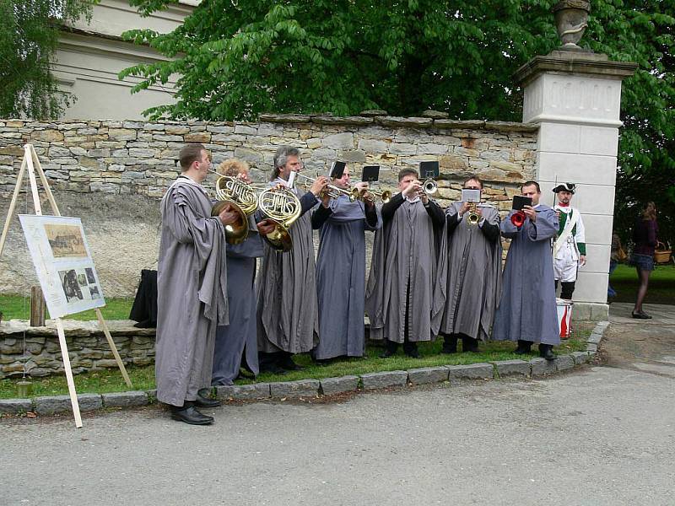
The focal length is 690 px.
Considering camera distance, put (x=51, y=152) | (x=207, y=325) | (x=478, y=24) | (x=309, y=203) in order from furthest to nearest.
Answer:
(x=478, y=24) > (x=51, y=152) > (x=309, y=203) > (x=207, y=325)

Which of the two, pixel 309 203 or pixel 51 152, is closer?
pixel 309 203

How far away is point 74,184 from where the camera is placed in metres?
9.18

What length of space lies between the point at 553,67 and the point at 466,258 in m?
3.65

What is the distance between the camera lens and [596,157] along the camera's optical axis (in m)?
9.57

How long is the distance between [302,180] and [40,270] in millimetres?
4649

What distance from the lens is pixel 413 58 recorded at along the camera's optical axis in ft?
39.5

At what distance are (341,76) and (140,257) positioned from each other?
4378 millimetres

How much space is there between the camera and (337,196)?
6.46m

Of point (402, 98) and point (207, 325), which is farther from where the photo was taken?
point (402, 98)

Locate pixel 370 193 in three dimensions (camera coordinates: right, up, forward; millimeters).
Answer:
(322, 575, 6680)

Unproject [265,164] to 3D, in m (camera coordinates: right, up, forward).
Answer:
(-0.97, 1.20, 9.27)

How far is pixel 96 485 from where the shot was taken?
381cm

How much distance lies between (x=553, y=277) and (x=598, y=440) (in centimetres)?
253

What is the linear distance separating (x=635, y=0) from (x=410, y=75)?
442 centimetres

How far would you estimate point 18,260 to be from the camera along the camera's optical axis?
353 inches

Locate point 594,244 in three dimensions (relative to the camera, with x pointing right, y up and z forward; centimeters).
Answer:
(358, 12, 963)

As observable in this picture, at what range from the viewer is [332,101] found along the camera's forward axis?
10375 millimetres

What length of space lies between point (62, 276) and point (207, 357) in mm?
1222

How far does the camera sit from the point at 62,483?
3.81m

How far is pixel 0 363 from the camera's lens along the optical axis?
6.04 metres

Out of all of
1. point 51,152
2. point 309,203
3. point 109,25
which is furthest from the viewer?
point 109,25

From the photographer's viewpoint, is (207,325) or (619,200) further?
(619,200)
